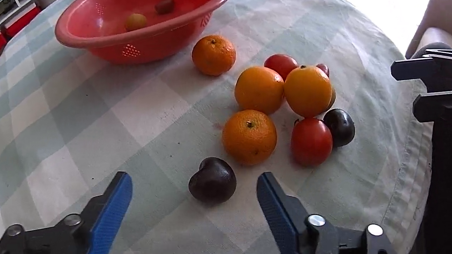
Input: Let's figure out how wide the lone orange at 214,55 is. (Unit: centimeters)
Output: 4.0 centimeters
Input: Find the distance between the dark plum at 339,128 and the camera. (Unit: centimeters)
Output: 13.9 centimeters
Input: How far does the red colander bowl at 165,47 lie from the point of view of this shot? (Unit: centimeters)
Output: 18.4 centimeters
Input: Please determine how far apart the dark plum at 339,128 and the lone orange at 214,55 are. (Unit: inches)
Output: 4.7 inches
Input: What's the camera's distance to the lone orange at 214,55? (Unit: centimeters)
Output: 18.3 centimeters
